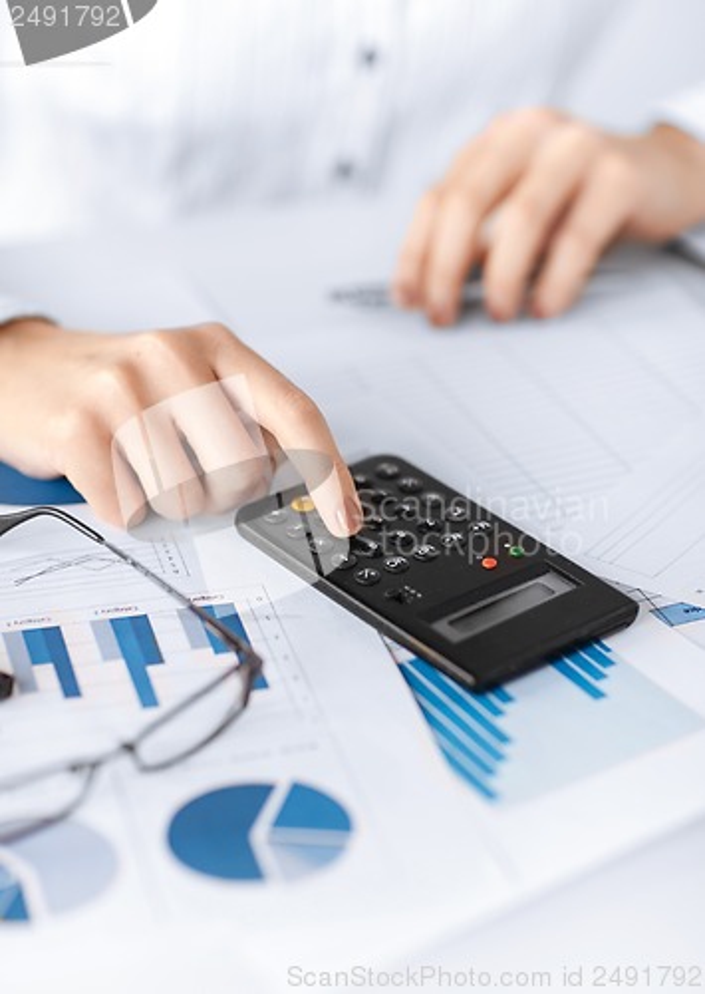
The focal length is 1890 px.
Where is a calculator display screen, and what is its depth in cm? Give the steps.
Position in the image: (503, 607)
Endpoints: (439, 633), (570, 581)
Size in pixels = √((570 − 439)² + (633 − 581)²) = 141 px
Real size ≈ 4.5 cm
Depth = focal length × real size / size in pixels = 1890 × 4.5 / 141 = 60.3 cm
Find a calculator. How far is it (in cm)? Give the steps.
Position in the image: (439, 575)
Endpoints: (245, 507), (614, 631)
Size in pixels = √((614 − 245)² + (631 − 507)²) = 389 px
Real size ≈ 12.8 cm
Depth = focal length × real size / size in pixels = 1890 × 12.8 / 389 = 62.2 cm
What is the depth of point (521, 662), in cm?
58.2
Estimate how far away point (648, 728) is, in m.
0.57
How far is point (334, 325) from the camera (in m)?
0.84
